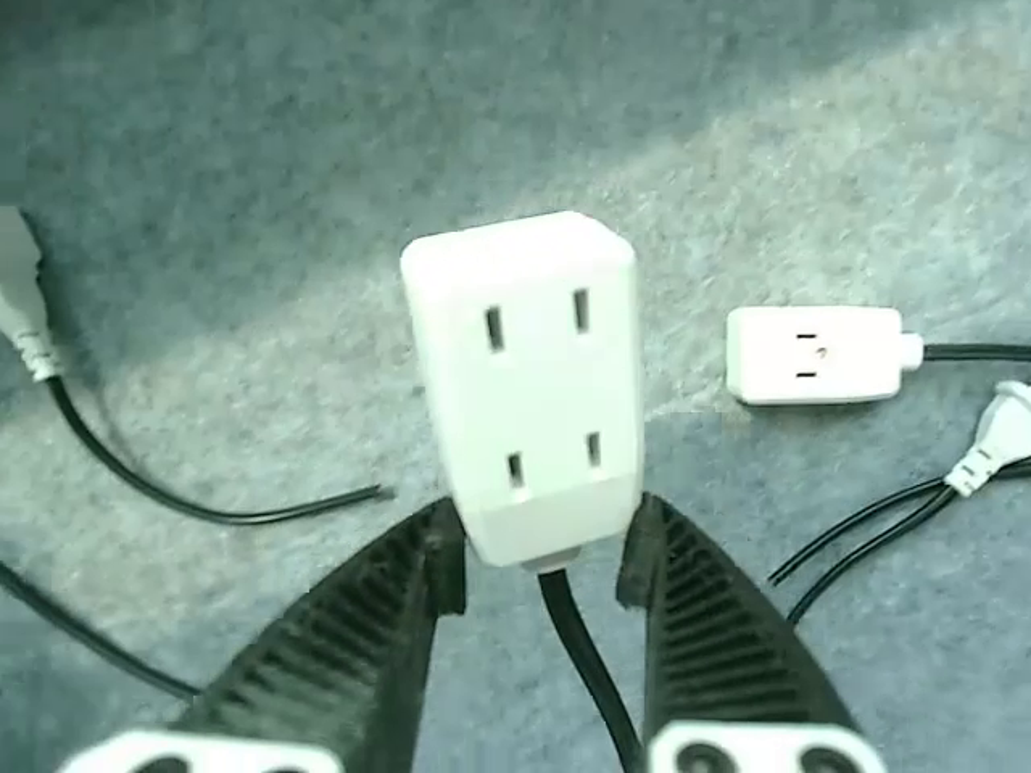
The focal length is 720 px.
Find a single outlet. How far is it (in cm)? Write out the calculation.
Position in the image: (814, 356)
Endpoints: (727, 355), (925, 355)
Span in pixels = 925 - 727 = 198 px
Physical span ~ 6.0 cm
Distance from the camera = focal length * physical span / span in pixels = 720 * 6.0 / 198 = 21.8 cm
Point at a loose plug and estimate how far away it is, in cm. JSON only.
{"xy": [986, 440], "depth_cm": 24.1}
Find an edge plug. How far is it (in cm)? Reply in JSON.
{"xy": [13, 290], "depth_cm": 22.9}
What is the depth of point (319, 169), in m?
0.239
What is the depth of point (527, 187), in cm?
23.8
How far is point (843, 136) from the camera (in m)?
0.234
